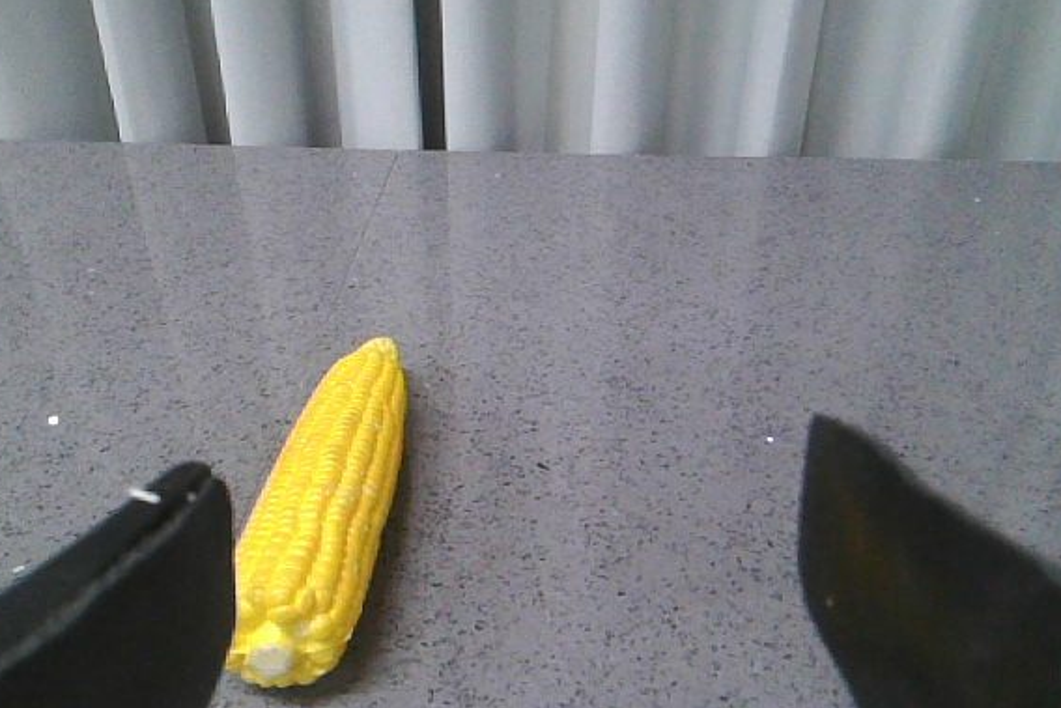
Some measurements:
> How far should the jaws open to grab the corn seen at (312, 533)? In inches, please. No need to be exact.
Probably around 2 in.
